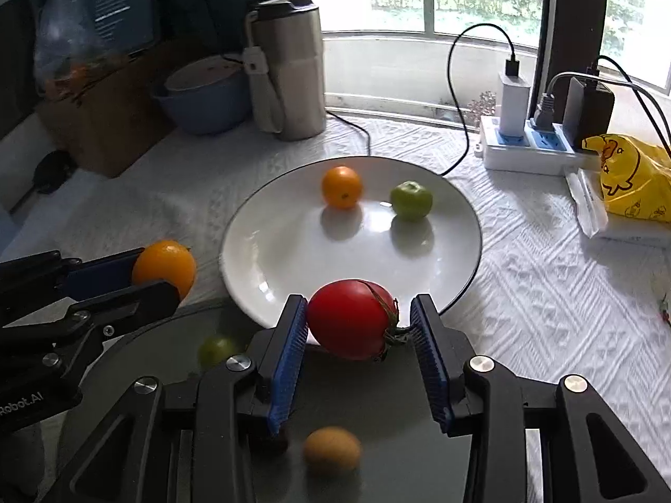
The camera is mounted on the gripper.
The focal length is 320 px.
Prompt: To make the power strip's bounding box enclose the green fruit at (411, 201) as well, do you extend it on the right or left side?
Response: left

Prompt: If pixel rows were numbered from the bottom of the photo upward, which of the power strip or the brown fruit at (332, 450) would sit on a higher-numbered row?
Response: the power strip

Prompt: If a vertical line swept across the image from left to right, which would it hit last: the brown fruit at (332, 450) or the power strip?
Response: the power strip

